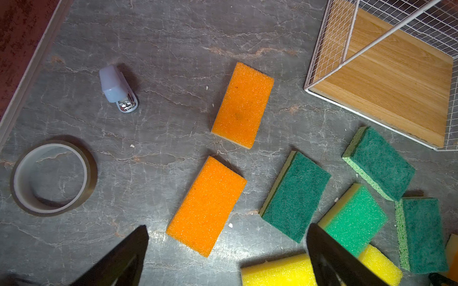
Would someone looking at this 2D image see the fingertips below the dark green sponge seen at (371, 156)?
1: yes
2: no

1: yes

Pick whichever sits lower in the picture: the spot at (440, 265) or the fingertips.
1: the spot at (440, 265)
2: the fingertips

1: the spot at (440, 265)

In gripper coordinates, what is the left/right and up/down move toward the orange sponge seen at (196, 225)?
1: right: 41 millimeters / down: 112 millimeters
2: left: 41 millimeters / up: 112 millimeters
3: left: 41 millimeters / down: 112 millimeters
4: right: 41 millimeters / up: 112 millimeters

3: left: 41 millimeters / down: 112 millimeters

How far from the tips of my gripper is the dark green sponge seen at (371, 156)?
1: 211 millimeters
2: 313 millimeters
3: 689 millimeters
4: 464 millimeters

2: 313 millimeters

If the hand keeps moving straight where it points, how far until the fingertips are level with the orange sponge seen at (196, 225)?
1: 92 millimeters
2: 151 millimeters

1: 92 millimeters

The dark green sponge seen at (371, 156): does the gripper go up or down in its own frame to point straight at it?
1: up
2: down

2: down

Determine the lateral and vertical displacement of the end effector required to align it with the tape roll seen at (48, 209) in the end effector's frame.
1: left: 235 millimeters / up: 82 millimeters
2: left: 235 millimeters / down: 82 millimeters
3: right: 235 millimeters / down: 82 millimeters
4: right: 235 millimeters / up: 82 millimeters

2: left: 235 millimeters / down: 82 millimeters

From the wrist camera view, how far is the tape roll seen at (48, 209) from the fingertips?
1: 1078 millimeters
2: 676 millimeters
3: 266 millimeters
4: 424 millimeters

3: 266 millimeters

